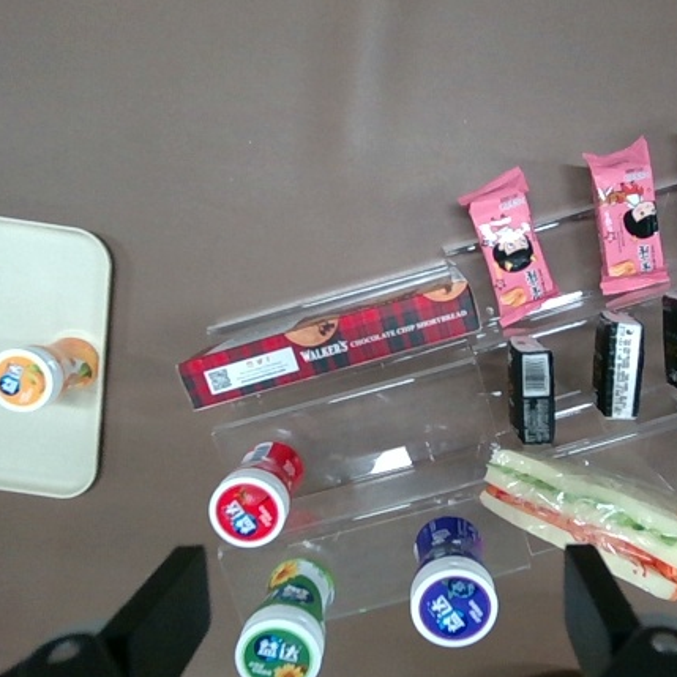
<question>Test item: indicate whether the sandwich at (641, 531) is located left or right of the gripper.</question>
<answer>right</answer>
<question>How far ahead of the fingertips, along the gripper's axis, is the sandwich at (641, 531)?</question>
<answer>7.9 in</answer>
